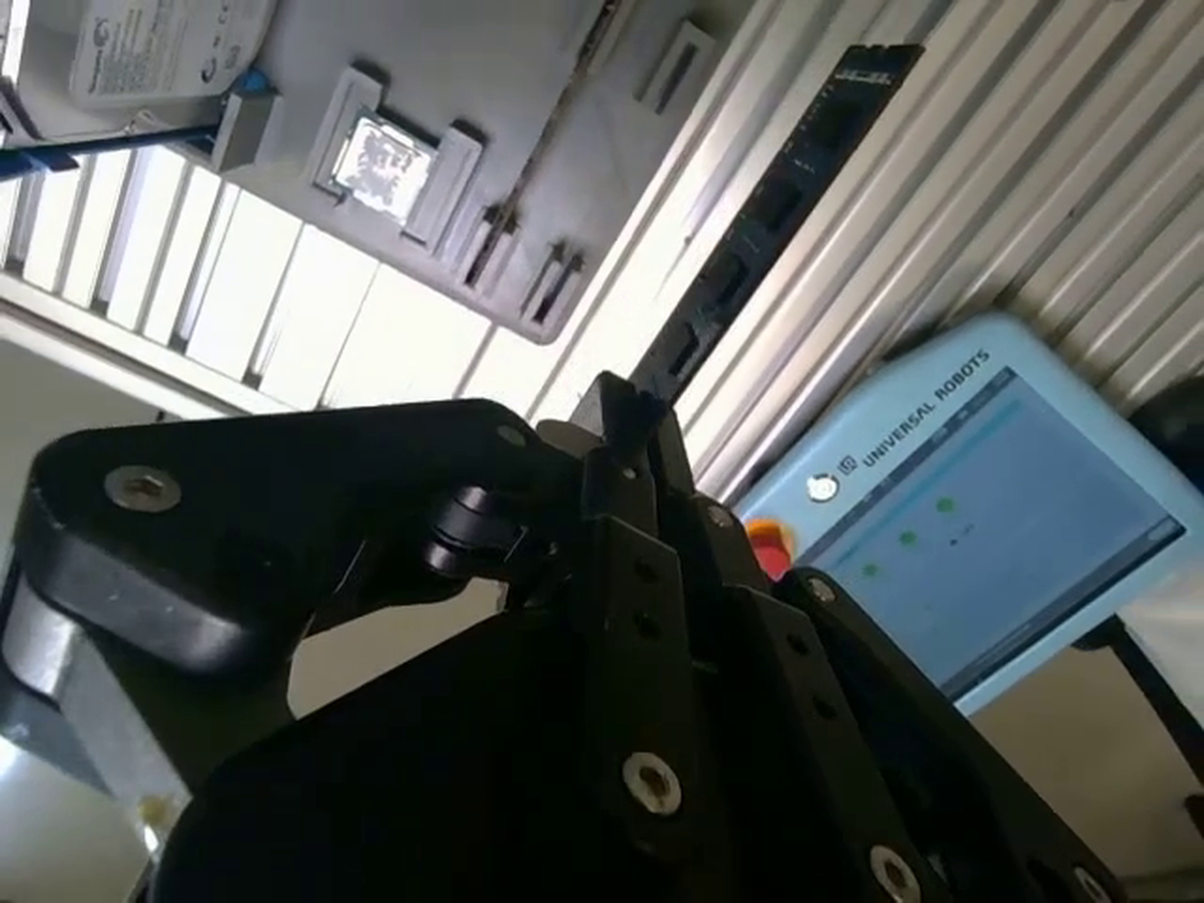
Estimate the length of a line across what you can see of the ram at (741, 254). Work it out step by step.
Actual size ≈ 7.5 cm
Opposite edges: (648, 387), (887, 47)
Size in pixels = √((887 - 648)² + (387 - 47)²) = 416 px
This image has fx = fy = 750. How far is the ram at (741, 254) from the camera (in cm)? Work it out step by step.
Distance = focal length · actual size / size in pixels = 750 · 7.5 / 416 = 13.5 cm
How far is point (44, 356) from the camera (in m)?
0.39
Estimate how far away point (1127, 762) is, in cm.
168.6
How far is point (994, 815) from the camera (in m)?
0.08
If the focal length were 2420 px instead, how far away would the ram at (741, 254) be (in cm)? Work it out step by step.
Distance = focal length · actual size / size in pixels = 2420 · 7.5 / 416 = 43.6 cm
